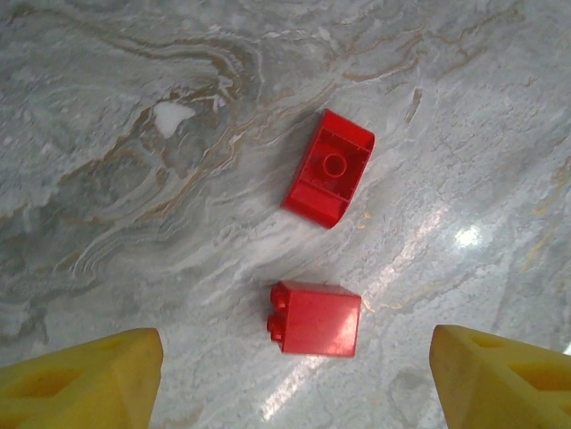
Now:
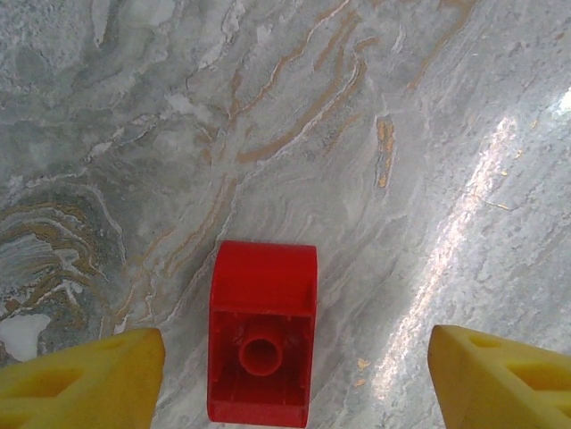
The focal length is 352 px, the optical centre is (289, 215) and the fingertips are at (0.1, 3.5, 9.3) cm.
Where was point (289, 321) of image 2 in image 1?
[357, 150]
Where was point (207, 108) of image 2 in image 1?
[337, 43]
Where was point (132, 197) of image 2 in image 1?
[278, 67]
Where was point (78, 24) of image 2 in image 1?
out of view
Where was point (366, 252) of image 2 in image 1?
[389, 152]
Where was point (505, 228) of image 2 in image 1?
[458, 169]
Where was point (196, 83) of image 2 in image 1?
[337, 28]
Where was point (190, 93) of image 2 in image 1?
[331, 31]
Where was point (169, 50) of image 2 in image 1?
[330, 7]
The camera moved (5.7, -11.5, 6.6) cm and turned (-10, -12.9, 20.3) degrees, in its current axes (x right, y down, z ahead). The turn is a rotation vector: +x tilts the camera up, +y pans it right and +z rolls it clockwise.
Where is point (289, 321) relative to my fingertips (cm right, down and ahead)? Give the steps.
Match in image 1: (357, 150)
Lens distortion: small
With the camera's turn undone = (357, 150) rotated by (10, 12.9, -20.3) degrees = (407, 40)
Disparity in y = 40 − 321 = -281 px
Pixels from centre = 40 − 215 = -175 px
Depth = (focal length × move down − pixels from centre × move ahead) ÷ disparity = (352 × (-11.5) − (-175) × 6.6) ÷ (-281) = (-4048 − (-1155)) ÷ (-281) = -2893 ÷ (-281) = 10.3 cm
Right of the camera = (x − centre x) × depth ÷ focal length = (289 − 289) × 10.3 ÷ 352 = 0.0 cm
Down from the camera = (y − centre y) × depth ÷ focal length = (321 − 215) × 10.3 ÷ 352 = 3.1 cm
From the fingertips = (right, down, depth) − fingertips = (0.0, 3.1, 10.3) − (0.1, 3.5, 9.3) = (-0.1, -0.4, 1.0) cm
Between the fingers? maybe
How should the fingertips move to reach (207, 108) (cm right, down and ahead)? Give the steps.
Match in image 1: (337, 43)
Lens distortion: small
With the camera's turn undone = (337, 43) rotated by (10, 12.9, -20.3) degrees = (344, -72)
Disparity in y = -72 − 108 = -180 px
Pixels from centre = -72 − 215 = -287 px
Depth = (focal length × move down − pixels from centre × move ahead) ÷ disparity = (352 × (-11.5) − (-287) × 6.6) ÷ (-180) = (-4048 − (-1894.2)) ÷ (-180) = -2153.8 ÷ (-180) = 12.0 cm
Right of the camera = (x − centre x) × depth ÷ focal length = (207 − 289) × 12.0 ÷ 352 = -2.8 cm
Down from the camera = (y − centre y) × depth ÷ focal length = (108 − 215) × 12.0 ÷ 352 = -3.6 cm
From the fingertips = (right, down, depth) − fingertips = (-2.8, -3.6, 12.0) − (0.1, 3.5, 9.3) = (-2.9, -7.1, 2.7) cm
Between the fingers? no
